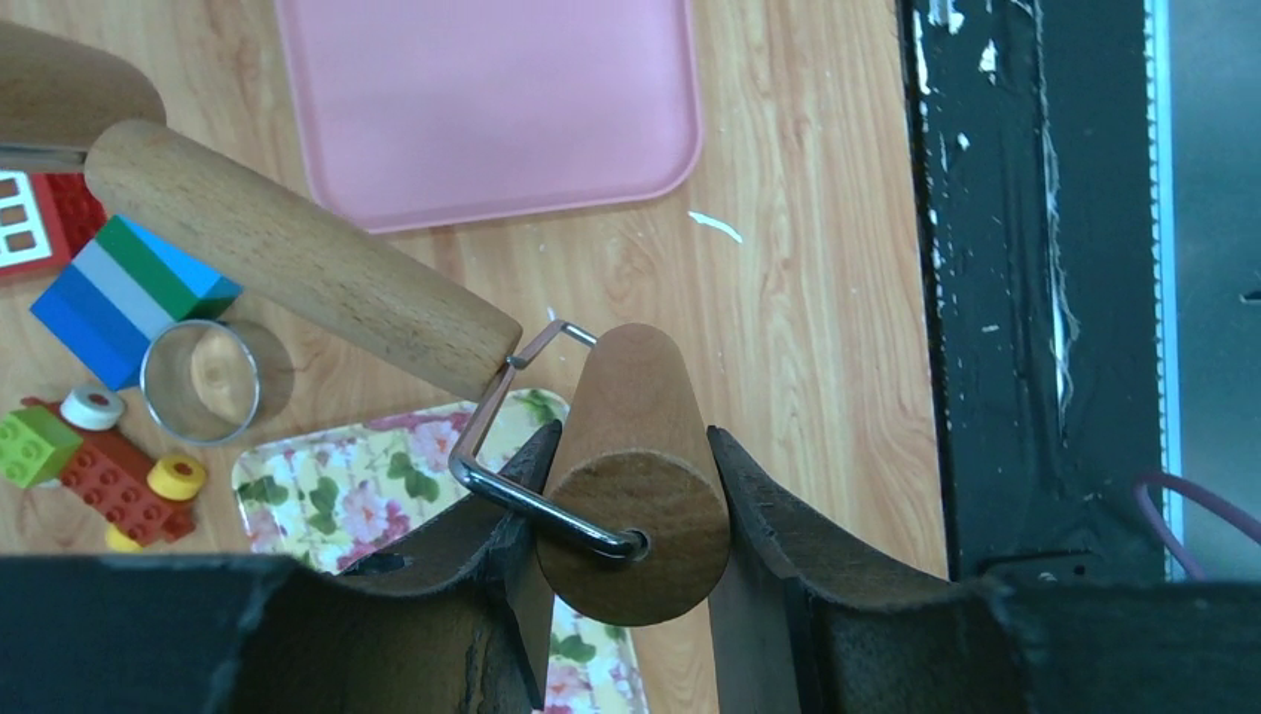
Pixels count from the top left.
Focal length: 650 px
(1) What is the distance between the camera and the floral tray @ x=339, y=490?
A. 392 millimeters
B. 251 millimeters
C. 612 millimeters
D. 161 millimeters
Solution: A
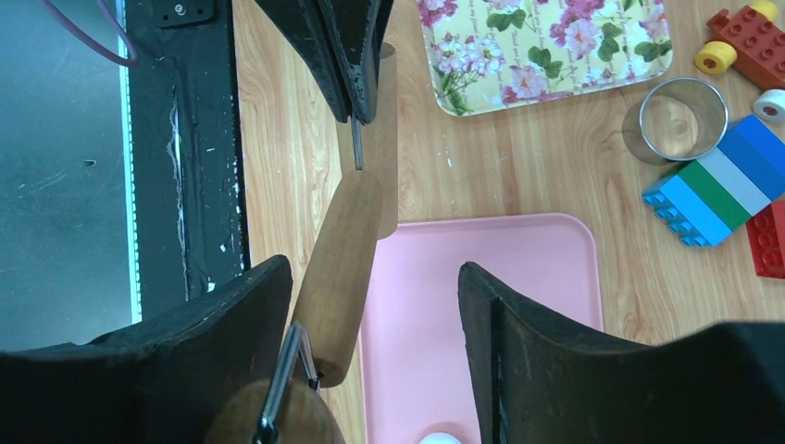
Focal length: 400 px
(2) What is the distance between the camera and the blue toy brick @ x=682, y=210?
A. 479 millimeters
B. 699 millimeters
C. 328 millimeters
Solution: C
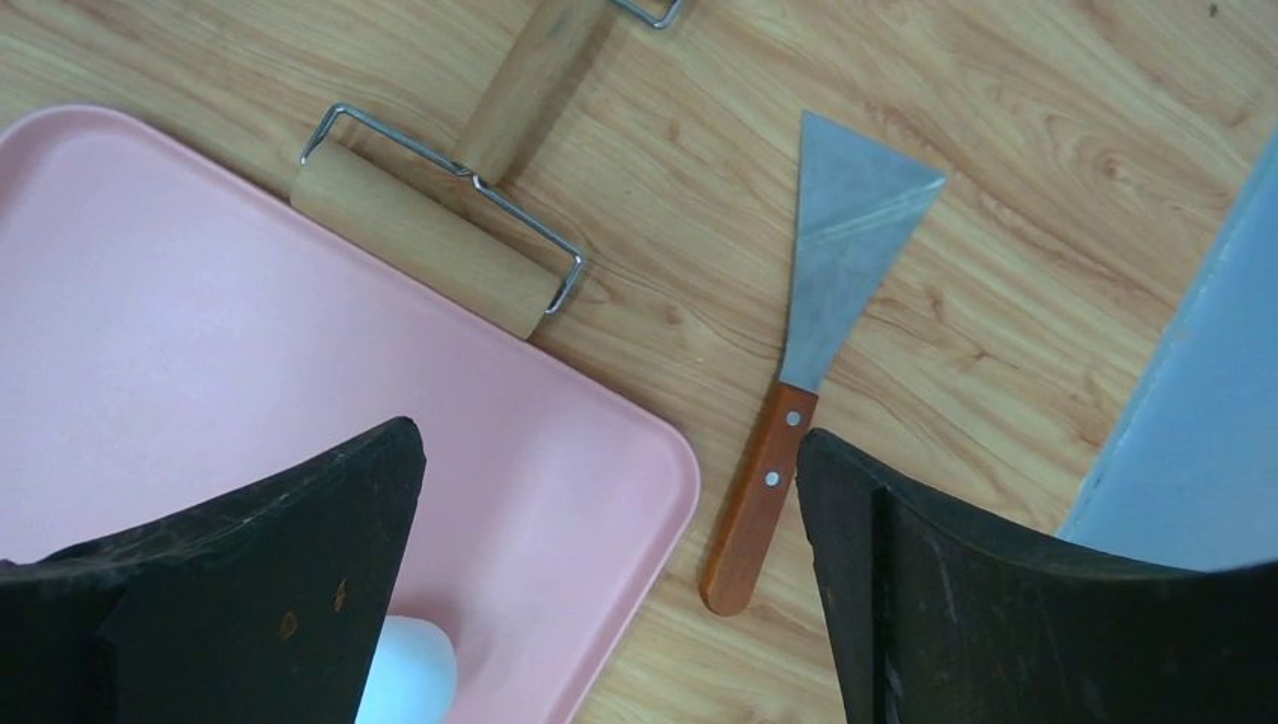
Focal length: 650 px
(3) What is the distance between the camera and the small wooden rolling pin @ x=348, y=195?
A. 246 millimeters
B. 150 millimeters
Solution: A
